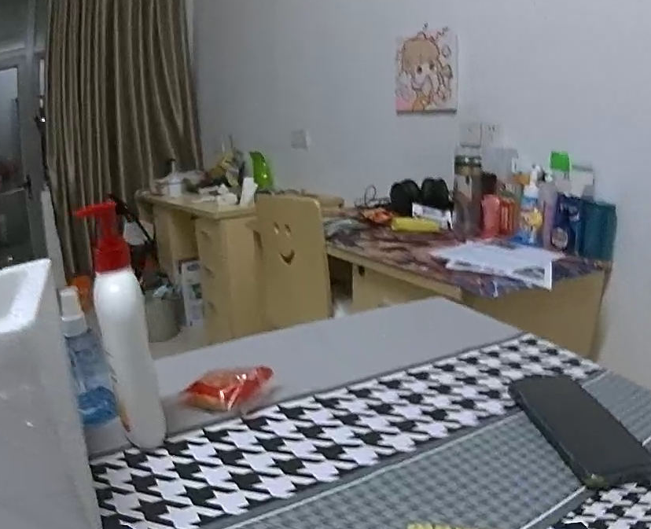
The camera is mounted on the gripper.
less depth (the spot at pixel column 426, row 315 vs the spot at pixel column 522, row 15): the spot at pixel column 426, row 315
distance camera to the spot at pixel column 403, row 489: 30.8 cm
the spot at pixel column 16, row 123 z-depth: 312.6 cm
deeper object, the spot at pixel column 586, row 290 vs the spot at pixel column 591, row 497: the spot at pixel column 586, row 290
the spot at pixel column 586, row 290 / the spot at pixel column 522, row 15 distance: 81.8 cm
